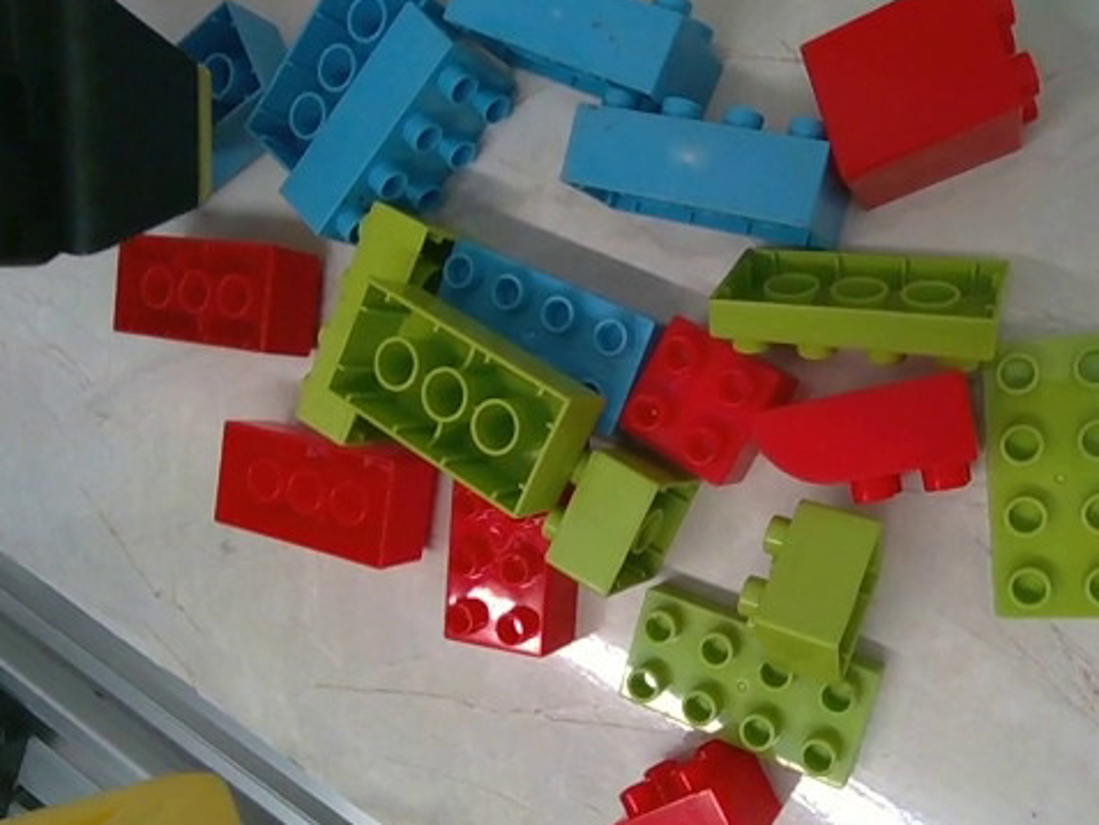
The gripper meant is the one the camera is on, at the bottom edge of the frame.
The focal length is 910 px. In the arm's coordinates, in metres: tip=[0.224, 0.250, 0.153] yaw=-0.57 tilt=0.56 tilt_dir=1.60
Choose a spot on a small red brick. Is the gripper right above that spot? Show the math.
Small red brick: at (701, 814)
Where the gripper would land: (847, 637)
Error right in the picture ≈ -0.036 m
Error up in the picture ≈ -0.046 m
Picture right, in the arm's axes = (cos(yaw), sin(yaw)) = (cos(-0.57), sin(-0.57)) = (0.842, -0.540)
Picture up, in the arm's axes = (-sin(yaw), cos(yaw)) = (0.540, 0.842)
Move = error right * picture right + error up * picture up = -0.036 * (0.842, -0.540) + (-0.046) * (0.540, 0.842) = (-0.055, -0.019) m
Goal = tip + move = (0.224, 0.250) + (-0.055, -0.019) = (0.169, 0.231) m
Distance to move = sqrt((-0.055)^2 + (-0.019)^2) = 0.058 m
Lined up (within 0.02 m)? 0.058 >= 0.02, so no
